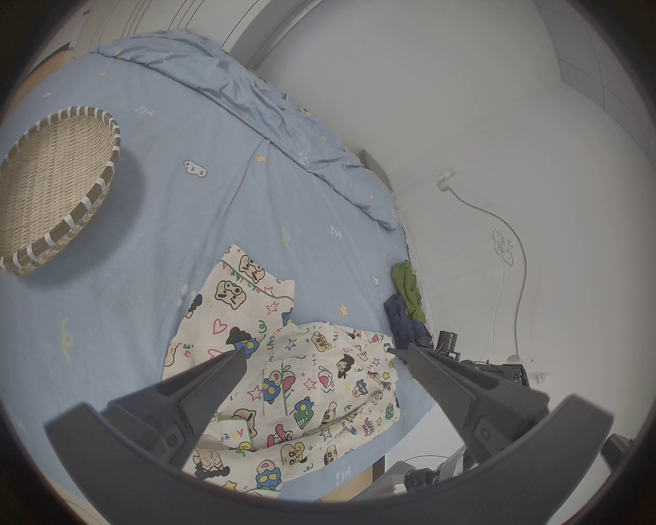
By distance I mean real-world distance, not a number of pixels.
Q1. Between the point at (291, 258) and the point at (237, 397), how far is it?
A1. approx 27.7 cm

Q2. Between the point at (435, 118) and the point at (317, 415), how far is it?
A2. approx 202.8 cm

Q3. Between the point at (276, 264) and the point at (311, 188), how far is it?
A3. approx 32.5 cm

